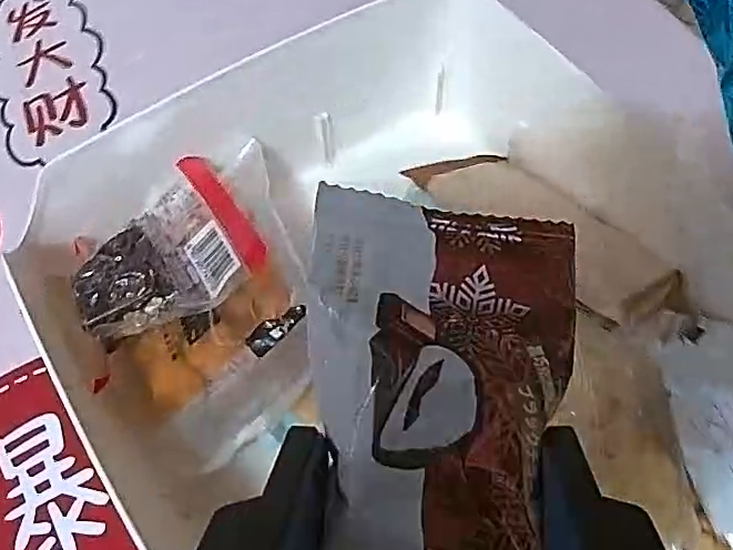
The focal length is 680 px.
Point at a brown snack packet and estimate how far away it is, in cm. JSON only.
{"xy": [439, 322], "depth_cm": 11.6}
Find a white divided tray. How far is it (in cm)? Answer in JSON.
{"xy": [434, 72], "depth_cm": 34.7}
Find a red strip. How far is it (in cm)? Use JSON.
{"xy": [193, 167], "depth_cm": 28.3}
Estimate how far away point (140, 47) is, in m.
0.401
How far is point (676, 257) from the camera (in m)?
0.282
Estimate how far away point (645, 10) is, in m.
0.442
